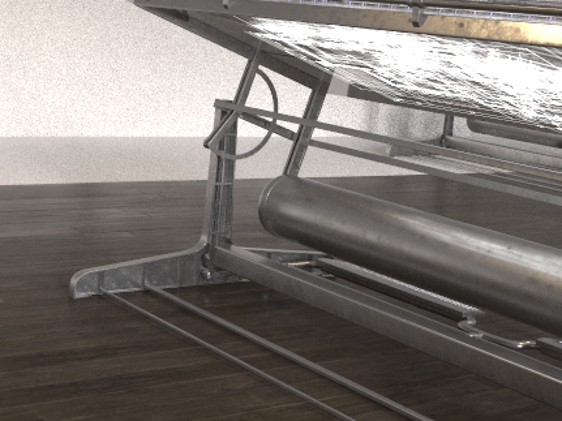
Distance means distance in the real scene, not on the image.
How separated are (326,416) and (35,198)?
2.56m

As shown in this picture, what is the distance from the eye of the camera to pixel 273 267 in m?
3.31

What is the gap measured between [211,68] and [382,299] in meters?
4.03

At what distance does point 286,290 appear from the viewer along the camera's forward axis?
3.26 metres

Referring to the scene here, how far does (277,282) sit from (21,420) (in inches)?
43.0

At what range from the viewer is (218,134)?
3.44m

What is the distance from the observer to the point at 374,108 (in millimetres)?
8316

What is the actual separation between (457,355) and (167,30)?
189 inches

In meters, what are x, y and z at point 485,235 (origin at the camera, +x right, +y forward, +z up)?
(0.51, 2.91, -0.06)

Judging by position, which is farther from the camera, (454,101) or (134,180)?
(134,180)

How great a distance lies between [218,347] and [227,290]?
1.98 feet

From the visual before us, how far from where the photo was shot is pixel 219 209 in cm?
356

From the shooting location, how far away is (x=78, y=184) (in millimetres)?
5216

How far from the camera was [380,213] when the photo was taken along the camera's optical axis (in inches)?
125

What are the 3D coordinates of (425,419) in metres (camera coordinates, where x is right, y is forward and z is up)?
(0.31, 2.54, -0.45)

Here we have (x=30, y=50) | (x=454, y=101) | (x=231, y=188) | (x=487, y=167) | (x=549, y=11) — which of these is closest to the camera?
(x=549, y=11)

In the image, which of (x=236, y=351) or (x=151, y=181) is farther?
(x=151, y=181)

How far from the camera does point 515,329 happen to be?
11.2ft

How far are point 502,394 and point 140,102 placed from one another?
15.4ft

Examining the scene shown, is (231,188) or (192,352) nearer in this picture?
(192,352)

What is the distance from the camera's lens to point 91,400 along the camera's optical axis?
8.23ft

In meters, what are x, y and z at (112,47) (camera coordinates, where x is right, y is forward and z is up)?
(-1.02, 6.95, 0.99)

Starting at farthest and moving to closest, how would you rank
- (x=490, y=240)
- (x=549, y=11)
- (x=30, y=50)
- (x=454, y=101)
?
(x=30, y=50) > (x=454, y=101) > (x=490, y=240) > (x=549, y=11)
